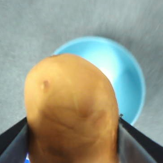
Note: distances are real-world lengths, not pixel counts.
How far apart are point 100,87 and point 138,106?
12.2 cm

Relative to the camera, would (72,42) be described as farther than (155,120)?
No

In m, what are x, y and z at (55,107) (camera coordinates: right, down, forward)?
(-0.013, 0.013, 0.099)

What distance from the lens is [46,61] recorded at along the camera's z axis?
0.366 feet

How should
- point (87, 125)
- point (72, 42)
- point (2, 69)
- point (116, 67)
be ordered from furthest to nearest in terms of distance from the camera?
point (2, 69)
point (116, 67)
point (72, 42)
point (87, 125)

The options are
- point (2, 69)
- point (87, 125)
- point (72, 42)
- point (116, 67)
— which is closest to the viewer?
point (87, 125)

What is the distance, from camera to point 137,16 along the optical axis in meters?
0.276

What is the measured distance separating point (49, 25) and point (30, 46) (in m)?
0.043

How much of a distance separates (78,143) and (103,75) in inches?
1.53

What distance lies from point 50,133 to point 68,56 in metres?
0.043

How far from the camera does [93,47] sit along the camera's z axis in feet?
0.792

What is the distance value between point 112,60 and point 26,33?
14.7 cm

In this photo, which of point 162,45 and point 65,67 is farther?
point 162,45

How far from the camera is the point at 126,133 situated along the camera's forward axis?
0.355 ft

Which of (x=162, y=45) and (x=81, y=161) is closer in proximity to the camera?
(x=81, y=161)

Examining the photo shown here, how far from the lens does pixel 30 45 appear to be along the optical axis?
312mm

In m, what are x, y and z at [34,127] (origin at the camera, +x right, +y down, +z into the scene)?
(-0.025, 0.024, 0.105)

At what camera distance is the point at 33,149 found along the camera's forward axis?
10.8 cm

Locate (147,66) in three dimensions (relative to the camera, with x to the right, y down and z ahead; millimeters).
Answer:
(85, -20, 268)

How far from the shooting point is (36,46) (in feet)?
1.015

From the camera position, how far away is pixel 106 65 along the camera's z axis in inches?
10.46

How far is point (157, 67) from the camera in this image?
0.868ft

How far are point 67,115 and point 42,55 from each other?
0.221 m
